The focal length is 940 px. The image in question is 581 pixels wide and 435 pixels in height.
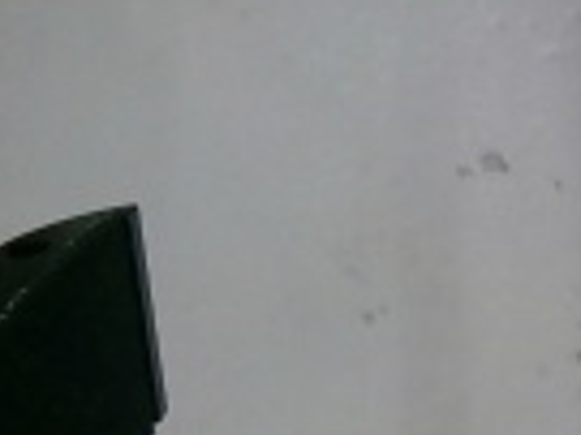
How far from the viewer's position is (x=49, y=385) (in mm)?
85

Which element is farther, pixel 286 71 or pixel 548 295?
pixel 286 71

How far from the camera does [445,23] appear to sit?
11.55 inches

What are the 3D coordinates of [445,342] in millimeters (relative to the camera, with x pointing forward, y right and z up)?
(270, 45, -36)

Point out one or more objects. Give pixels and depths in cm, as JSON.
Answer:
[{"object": "sheet", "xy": [535, 96], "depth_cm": 28.6}]

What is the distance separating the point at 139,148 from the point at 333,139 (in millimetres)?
56

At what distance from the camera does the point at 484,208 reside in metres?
0.279

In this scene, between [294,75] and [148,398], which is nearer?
[148,398]

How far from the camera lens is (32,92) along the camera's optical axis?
296mm

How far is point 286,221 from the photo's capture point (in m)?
0.282

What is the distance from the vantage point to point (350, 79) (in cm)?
29.1

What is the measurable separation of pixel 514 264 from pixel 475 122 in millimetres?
46

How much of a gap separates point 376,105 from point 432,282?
57 millimetres

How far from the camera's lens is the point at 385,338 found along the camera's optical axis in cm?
27.2

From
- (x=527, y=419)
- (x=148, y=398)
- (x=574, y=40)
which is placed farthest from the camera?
(x=574, y=40)

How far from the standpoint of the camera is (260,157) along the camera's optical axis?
287mm

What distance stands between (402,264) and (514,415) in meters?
0.055

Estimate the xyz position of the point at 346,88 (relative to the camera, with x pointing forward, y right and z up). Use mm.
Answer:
(290, 18, 40)
